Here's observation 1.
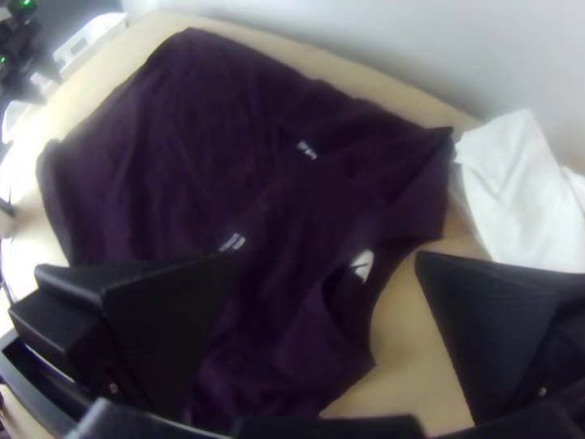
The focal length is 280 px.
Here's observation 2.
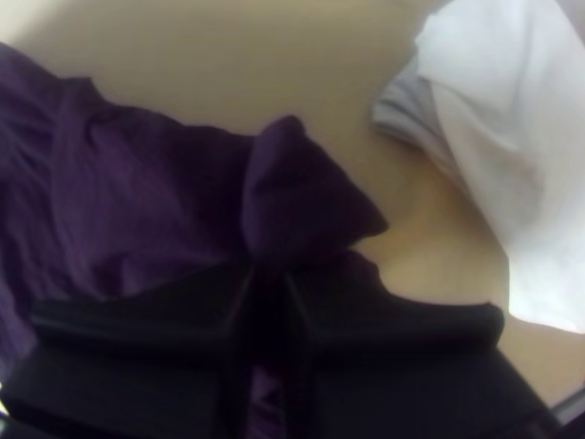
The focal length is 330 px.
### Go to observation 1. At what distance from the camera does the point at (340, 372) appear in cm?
25.5 cm

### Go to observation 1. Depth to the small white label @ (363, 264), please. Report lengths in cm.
29.0 cm

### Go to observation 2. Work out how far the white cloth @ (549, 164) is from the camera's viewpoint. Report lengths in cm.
16.9 cm

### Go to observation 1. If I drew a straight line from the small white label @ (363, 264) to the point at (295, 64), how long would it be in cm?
36.2 cm

